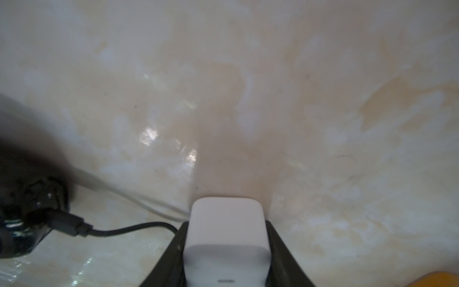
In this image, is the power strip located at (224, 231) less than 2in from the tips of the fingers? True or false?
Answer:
true
